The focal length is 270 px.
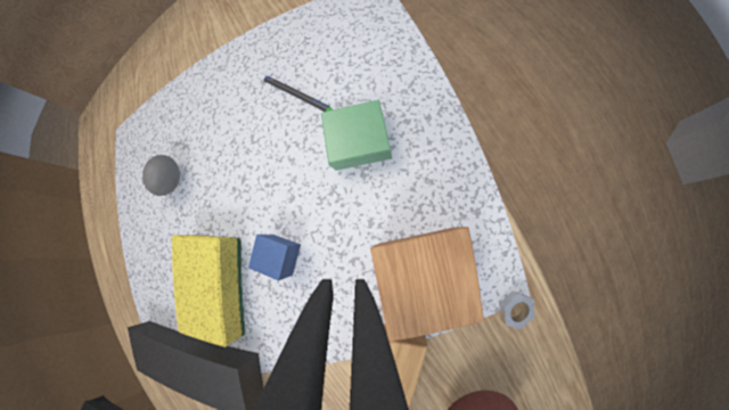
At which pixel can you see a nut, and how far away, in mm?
(522, 316), 176 mm

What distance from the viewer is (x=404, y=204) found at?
20.4 cm

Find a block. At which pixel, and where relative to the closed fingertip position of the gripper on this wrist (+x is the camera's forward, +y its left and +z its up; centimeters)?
(355, 136), offset (8.4, -0.2, 8.3)

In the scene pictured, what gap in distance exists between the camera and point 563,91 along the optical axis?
89.3 centimetres

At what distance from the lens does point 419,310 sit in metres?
0.141

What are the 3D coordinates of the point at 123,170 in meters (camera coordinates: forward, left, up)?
(0.260, 0.327, 0.047)

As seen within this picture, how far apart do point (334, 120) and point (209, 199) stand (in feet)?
0.478

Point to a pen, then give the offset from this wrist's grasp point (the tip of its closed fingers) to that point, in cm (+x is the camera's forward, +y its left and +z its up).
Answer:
(295,92), offset (11.4, 5.3, 13.3)

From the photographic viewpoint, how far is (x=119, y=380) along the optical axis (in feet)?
0.928

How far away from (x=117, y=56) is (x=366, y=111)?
1.793 ft

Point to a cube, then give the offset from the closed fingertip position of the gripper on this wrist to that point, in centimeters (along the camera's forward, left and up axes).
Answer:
[273,256], offset (8.1, 5.8, -0.4)

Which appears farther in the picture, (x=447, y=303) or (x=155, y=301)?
(x=155, y=301)

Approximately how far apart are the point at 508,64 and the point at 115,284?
1.392 meters

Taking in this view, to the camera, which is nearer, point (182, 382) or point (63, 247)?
point (182, 382)

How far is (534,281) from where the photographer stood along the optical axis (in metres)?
0.184

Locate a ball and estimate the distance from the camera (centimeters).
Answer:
[161, 174], 20.4 centimeters

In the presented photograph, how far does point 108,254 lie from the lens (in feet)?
0.838

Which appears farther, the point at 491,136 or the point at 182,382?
the point at 491,136

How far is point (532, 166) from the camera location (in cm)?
89.4

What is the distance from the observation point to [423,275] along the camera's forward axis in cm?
14.3

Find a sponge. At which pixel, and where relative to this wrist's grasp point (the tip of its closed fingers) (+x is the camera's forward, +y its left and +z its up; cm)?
[209, 287], offset (8.0, 11.7, -3.3)

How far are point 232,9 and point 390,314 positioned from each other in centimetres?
38.7

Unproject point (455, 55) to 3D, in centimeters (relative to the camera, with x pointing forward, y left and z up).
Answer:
(97.7, -38.4, 63.6)
